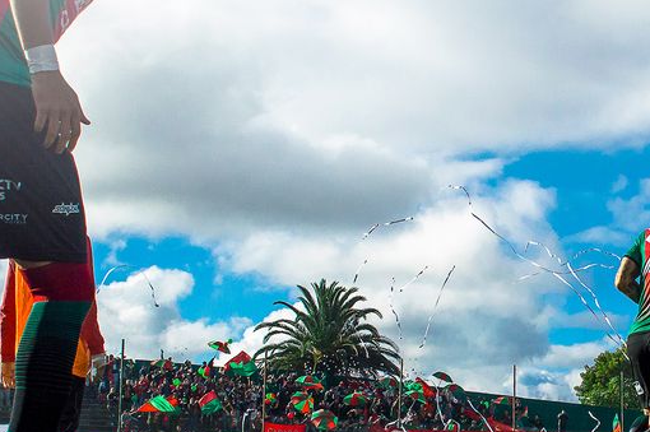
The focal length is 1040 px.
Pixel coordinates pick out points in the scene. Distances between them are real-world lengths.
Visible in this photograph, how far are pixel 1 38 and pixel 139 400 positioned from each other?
30144mm

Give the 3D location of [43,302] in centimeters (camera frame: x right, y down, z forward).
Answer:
(-96, 30, 378)

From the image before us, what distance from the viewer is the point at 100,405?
31.6m

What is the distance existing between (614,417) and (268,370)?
97.9 ft

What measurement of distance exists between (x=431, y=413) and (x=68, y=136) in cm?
3167

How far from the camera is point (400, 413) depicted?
3482 cm

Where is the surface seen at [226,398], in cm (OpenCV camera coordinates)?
(-298, 564, 3279)

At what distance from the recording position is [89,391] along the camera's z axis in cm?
3271

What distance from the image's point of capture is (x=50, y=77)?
11.6ft

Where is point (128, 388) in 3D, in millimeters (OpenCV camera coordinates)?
(-6009, 5348, 33340)

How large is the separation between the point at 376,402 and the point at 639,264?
2933 centimetres

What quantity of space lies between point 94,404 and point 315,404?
7468mm

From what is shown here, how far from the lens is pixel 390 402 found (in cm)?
3671

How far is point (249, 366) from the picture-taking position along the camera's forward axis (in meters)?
35.4

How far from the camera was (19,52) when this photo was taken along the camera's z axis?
3.68 m

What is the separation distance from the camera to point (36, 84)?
11.5ft

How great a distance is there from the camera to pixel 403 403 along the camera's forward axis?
3609 cm
